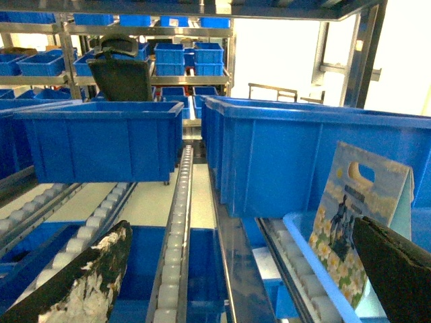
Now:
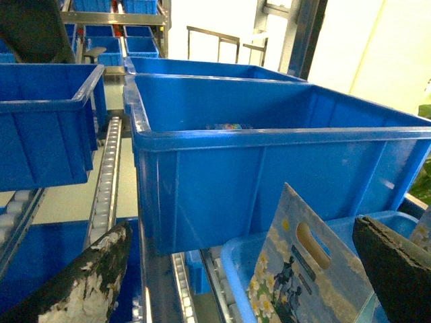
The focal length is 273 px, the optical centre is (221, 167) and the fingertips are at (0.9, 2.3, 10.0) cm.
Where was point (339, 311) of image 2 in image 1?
[383, 209]
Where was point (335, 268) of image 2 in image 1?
[378, 180]
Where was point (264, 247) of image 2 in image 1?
[322, 201]
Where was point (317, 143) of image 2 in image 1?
[368, 125]
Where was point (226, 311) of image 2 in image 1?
[288, 263]
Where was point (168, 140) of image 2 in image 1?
[248, 109]
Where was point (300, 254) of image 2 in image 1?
[352, 187]
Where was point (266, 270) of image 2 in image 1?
[323, 219]
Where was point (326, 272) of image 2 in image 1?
[372, 188]
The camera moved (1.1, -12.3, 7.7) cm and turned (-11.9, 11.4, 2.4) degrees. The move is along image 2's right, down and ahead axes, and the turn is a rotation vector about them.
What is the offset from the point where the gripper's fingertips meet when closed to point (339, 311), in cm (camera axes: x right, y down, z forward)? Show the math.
In image 1: (383, 209)
Lens distortion: small
Corrected for the turn = (383, 209) rotated by (11.9, -11.4, -2.4) degrees = (316, 146)
Shift in y = 146 − 311 = -165 px
Pixels from centre = 146 − 167 = -21 px
Depth = (focal length × move down − pixels from centre × move ahead) ÷ shift = (273 × (-12.3) − (-21) × 7.7) ÷ (-165) = (-3357.9 − (-161.7)) ÷ (-165) = -3196.2 ÷ (-165) = 19.4 cm
Right of the camera ≈ 8.5 cm
Down from the camera ≈ 10.4 cm
Offset = (right, down, depth) − fingertips = (8.5, 10.4, 19.4) − (0.9, 2.3, 10.0) = (7.6, 8.1, 9.4) cm
Is that point where the fingertips would close? no
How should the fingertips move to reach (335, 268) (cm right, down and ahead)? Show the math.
In image 1: (378, 180)
Lens distortion: small
Corrected for the turn = (378, 180) rotated by (11.9, -11.4, -2.4) degrees = (313, 119)
Shift in y = 119 − 268 = -149 px
Pixels from centre = 119 − 167 = -48 px
Depth = (focal length × move down − pixels from centre × move ahead) ÷ shift = (273 × (-12.3) − (-48) × 7.7) ÷ (-149) = (-3357.9 − (-369.6)) ÷ (-149) = -2988.3 ÷ (-149) = 20.1 cm
Right of the camera = (x − centre x) × depth ÷ focal length = (335 − 221) × 20.1 ÷ 273 = 8.4 cm
Down from the camera = (y − centre y) × depth ÷ focal length = (268 − 167) × 20.1 ÷ 273 = 7.4 cm
Offset = (right, down, depth) − fingertips = (8.4, 7.4, 20.1) − (0.9, 2.3, 10.0) = (7.5, 5.1, 10.1) cm
Is that point where the fingertips would close? no
